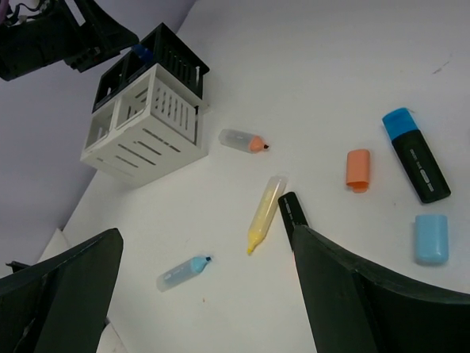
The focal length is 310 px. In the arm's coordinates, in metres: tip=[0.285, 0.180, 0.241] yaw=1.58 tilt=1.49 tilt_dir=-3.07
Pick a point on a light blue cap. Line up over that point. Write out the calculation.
Light blue cap: pixel (430, 238)
Spot straight below the gripper: (357, 314)
Offset right in the image ~ 0.080 m
Offset up in the image ~ 0.046 m
Image right, in the arm's axes = (cos(yaw), sin(yaw)) = (cos(1.58), sin(1.58)) = (-0.009, 1.000)
Image up, in the arm's axes = (-sin(yaw), cos(yaw)) = (-1.000, -0.009)
Move = offset right * image right + offset up * image up = 0.080 * (-0.009, 1.000) + 0.046 * (-1.000, -0.009) = (-0.047, 0.080) m
Goal = tip + move = (0.285, 0.180) + (-0.047, 0.080) = (0.238, 0.260) m
Distance to move = sqrt((-0.047)**2 + 0.080**2) = 0.093 m
Lined up to begin with (within 0.02 m)? 0.093 >= 0.02, so no
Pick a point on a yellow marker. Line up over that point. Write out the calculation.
Yellow marker: pixel (266, 212)
Spot straight below the gripper: (357, 314)
Offset right in the image ~ -0.074 m
Offset up in the image ~ 0.130 m
Image right, in the arm's axes = (cos(yaw), sin(yaw)) = (cos(1.58), sin(1.58)) = (-0.009, 1.000)
Image up, in the arm's axes = (-sin(yaw), cos(yaw)) = (-1.000, -0.009)
Move = offset right * image right + offset up * image up = -0.074 * (-0.009, 1.000) + 0.130 * (-1.000, -0.009) = (-0.129, -0.075) m
Goal = tip + move = (0.285, 0.180) + (-0.129, -0.075) = (0.156, 0.105) m
Distance to move = sqrt((-0.129)**2 + (-0.075)**2) = 0.149 m
Lined up to begin with (within 0.02 m)? 0.149 >= 0.02, so no
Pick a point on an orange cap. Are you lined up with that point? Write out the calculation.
Orange cap: pixel (358, 169)
Spot straight below the gripper: (357, 314)
Offset right in the image ~ 0.043 m
Offset up in the image ~ 0.135 m
Image right, in the arm's axes = (cos(yaw), sin(yaw)) = (cos(1.58), sin(1.58)) = (-0.009, 1.000)
Image up, in the arm's axes = (-sin(yaw), cos(yaw)) = (-1.000, -0.009)
Move = offset right * image right + offset up * image up = 0.043 * (-0.009, 1.000) + 0.135 * (-1.000, -0.009) = (-0.135, 0.042) m
Goal = tip + move = (0.285, 0.180) + (-0.135, 0.042) = (0.150, 0.222) m
Distance to move = sqrt((-0.135)**2 + 0.042**2) = 0.141 m
Lined up (within 0.02 m)? 0.141 >= 0.02, so no
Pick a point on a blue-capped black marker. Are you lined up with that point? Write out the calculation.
Blue-capped black marker: pixel (416, 155)
Spot straight below the gripper: (357, 314)
Offset right in the image ~ 0.096 m
Offset up in the image ~ 0.127 m
Image right, in the arm's axes = (cos(yaw), sin(yaw)) = (cos(1.58), sin(1.58)) = (-0.009, 1.000)
Image up, in the arm's axes = (-sin(yaw), cos(yaw)) = (-1.000, -0.009)
Move = offset right * image right + offset up * image up = 0.096 * (-0.009, 1.000) + 0.127 * (-1.000, -0.009) = (-0.128, 0.095) m
Goal = tip + move = (0.285, 0.180) + (-0.128, 0.095) = (0.157, 0.275) m
Distance to move = sqrt((-0.128)**2 + 0.095**2) = 0.159 m
Lined up (within 0.02 m)? 0.159 >= 0.02, so no
